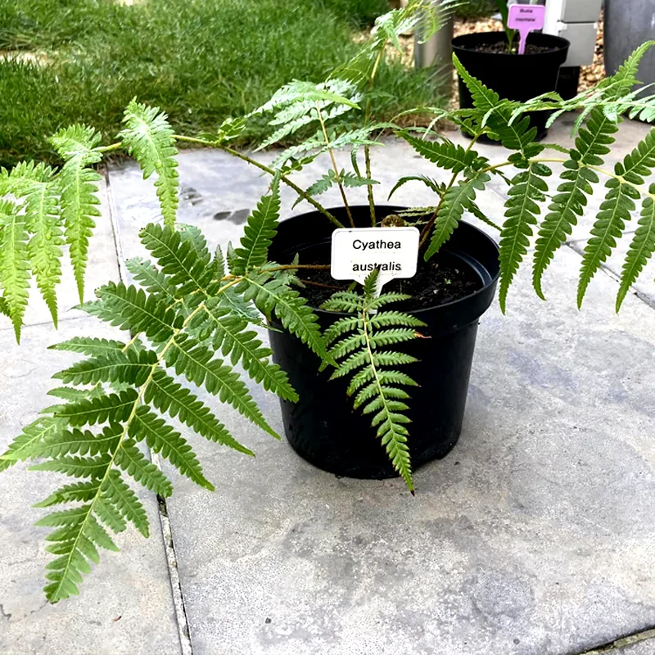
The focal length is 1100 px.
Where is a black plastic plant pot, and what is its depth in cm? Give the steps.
Location: (434, 368)
Edges: (338, 474), (461, 223)
Span in the image = √((461 − 338)² + (474 − 223)²) = 280 px
Real span ≈ 23.3 cm
Distance from the camera = focal length × real span ÷ span in the image = 1100 × 23.3 ÷ 280 = 91.5 cm
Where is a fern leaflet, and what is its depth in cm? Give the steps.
Location: (375, 363)
Edges: (368, 275), (413, 493)
Span in the image = √((413 − 368)² + (493 − 275)²) = 223 px
Real span ≈ 16.2 cm
Distance from the camera = focal length × real span ÷ span in the image = 1100 × 16.2 ÷ 223 = 79.9 cm
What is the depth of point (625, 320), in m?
1.14
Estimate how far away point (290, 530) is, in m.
0.89
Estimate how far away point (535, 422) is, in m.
1.00
